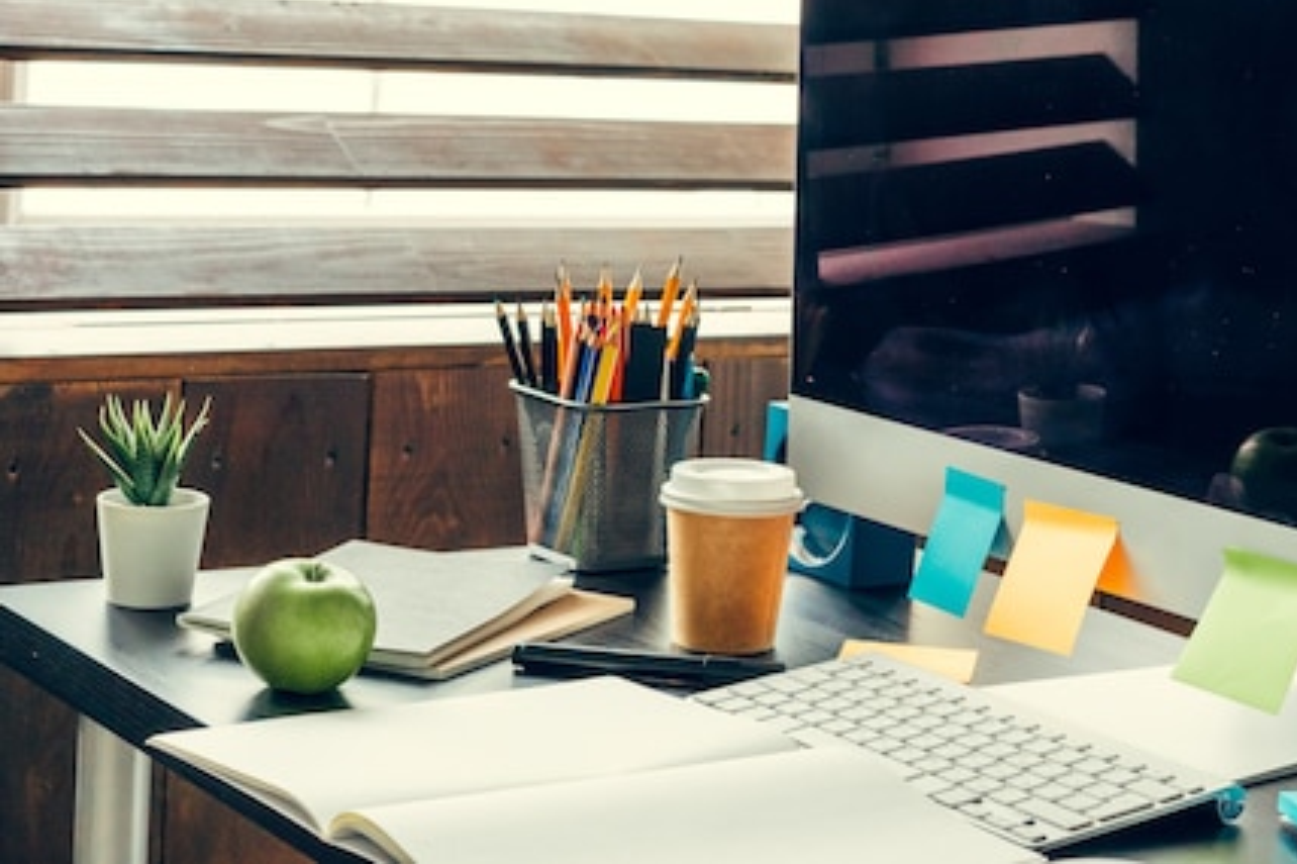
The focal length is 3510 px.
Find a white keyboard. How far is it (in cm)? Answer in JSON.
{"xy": [974, 750], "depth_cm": 158.1}
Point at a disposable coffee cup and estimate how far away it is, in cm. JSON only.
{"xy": [728, 553], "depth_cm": 175.8}
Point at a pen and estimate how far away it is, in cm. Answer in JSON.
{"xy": [640, 665], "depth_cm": 170.0}
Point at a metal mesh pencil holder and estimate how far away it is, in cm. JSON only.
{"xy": [601, 477], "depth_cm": 190.0}
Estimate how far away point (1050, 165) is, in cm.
174.9
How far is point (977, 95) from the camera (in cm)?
180.2
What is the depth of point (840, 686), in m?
1.663
